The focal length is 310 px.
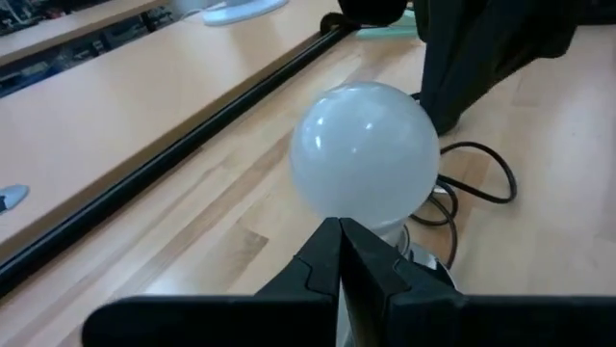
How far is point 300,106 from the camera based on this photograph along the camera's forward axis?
1.470 ft

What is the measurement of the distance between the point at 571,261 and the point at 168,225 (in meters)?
0.335

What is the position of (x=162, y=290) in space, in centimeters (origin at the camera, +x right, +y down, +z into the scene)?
(-12.2, 9.4, 25.4)

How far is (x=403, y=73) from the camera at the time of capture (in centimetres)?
45.9

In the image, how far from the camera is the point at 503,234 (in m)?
0.230

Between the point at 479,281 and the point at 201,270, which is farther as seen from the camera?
the point at 201,270

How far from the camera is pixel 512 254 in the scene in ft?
0.712

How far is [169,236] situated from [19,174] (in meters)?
0.329

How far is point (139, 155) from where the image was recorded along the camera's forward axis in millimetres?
430

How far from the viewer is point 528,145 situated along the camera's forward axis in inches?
11.66

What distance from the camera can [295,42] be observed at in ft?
2.158

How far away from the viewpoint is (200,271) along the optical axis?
0.261m

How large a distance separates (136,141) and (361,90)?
43.9 centimetres

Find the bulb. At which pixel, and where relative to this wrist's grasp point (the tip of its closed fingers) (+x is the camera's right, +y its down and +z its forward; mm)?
(366,145), offset (9, -30, -4)

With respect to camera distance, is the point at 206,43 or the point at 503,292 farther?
the point at 206,43

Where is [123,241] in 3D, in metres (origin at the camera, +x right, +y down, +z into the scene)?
(-0.187, 0.065, 0.309)

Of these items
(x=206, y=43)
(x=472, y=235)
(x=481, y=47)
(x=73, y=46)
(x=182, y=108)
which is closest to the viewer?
(x=481, y=47)

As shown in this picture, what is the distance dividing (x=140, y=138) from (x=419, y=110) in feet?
1.494
